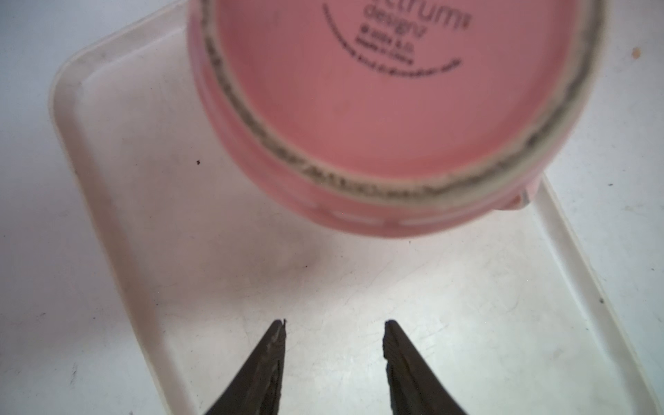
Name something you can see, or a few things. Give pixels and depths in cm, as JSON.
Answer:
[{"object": "tray", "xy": [107, 180], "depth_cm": 16.0}]

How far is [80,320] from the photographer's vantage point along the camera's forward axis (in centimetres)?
15.9

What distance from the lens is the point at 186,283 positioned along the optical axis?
15.6 centimetres

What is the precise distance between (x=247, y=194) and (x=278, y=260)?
0.047 meters

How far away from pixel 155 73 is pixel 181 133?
1.76 inches

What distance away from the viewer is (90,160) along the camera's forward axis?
0.526ft

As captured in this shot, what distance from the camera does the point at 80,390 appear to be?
157mm

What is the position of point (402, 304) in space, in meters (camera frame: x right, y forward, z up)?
(0.045, 0.153, -0.062)

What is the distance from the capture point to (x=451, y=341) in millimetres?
151

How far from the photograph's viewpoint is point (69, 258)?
0.527 ft

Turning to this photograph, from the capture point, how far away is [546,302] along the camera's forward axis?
14.9cm

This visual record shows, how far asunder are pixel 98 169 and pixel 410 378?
0.718 feet

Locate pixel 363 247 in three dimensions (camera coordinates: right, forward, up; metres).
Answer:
(0.020, 0.155, -0.027)

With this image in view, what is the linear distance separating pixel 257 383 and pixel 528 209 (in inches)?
7.01

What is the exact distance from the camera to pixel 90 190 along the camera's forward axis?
0.521ft
